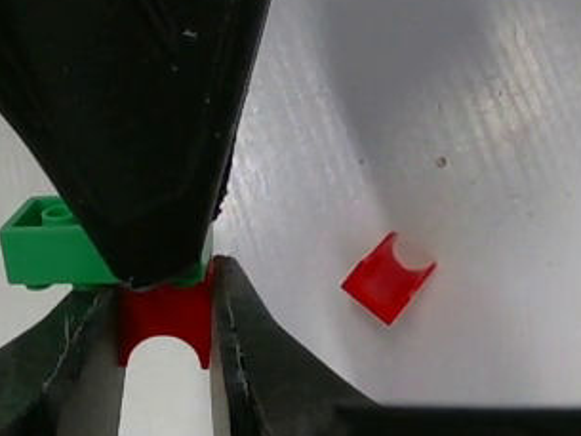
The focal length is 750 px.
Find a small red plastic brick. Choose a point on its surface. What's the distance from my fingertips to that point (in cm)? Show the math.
Where the fingertips would meet: at (166, 274), depth ~ 14.9 cm
Small red plastic brick: at (380, 280), depth ~ 21.7 cm
Forward = object depth - fingertip depth = 21.7 - 14.9 = 6.8 cm
Right of the fingertips ~ 6.0 cm
Down from the fingertips ~ 1.1 cm
Distance = sqrt(forward**2 + right**2 + down**2) = sqrt(6.8**2 + 6.0**2 + 1.1**2) = 9.1 cm
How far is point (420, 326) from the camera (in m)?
0.21
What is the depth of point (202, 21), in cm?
9.5
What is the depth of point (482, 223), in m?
0.21
